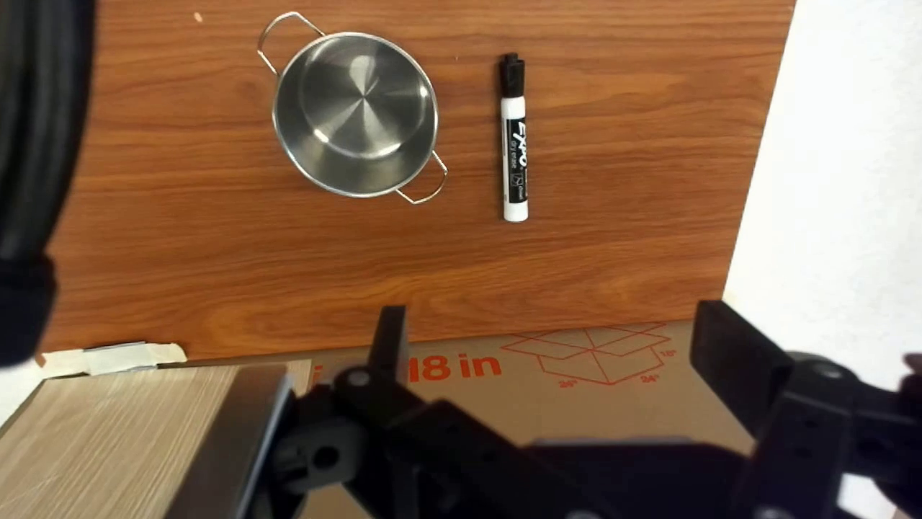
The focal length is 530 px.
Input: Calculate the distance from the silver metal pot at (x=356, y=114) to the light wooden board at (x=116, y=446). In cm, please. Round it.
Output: 29 cm
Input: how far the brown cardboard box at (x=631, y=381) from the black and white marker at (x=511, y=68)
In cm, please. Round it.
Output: 26 cm
